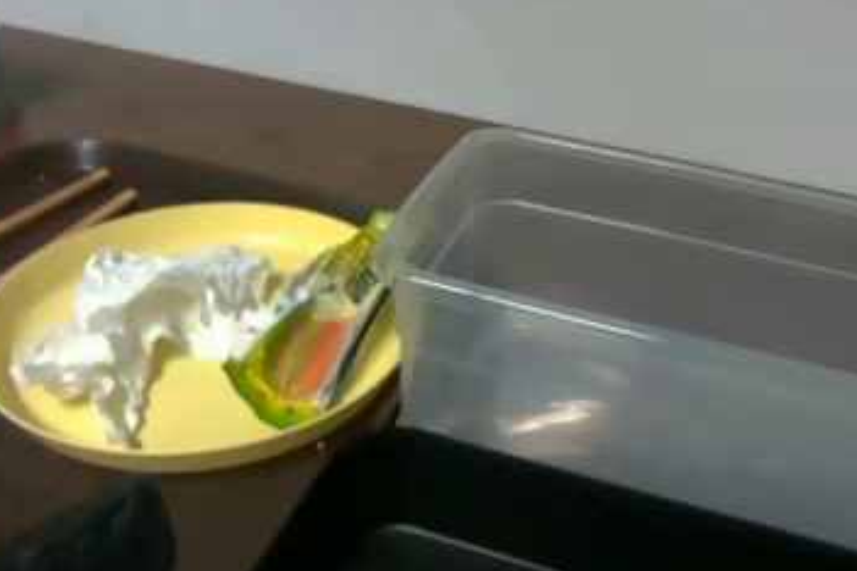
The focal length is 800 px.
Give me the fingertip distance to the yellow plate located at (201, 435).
25.7 cm

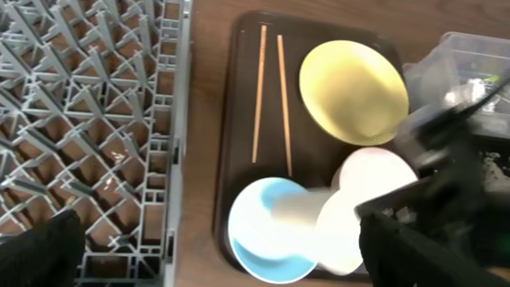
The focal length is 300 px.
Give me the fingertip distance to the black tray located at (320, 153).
38.0 cm

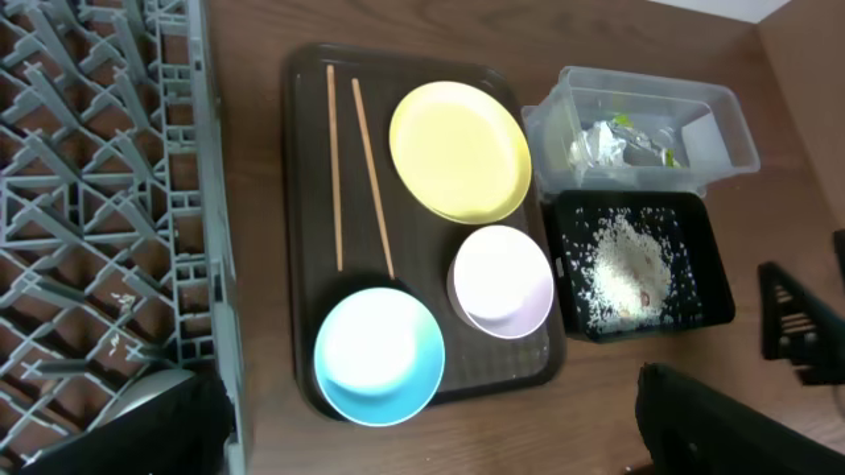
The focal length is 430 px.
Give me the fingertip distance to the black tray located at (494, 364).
39.7 cm

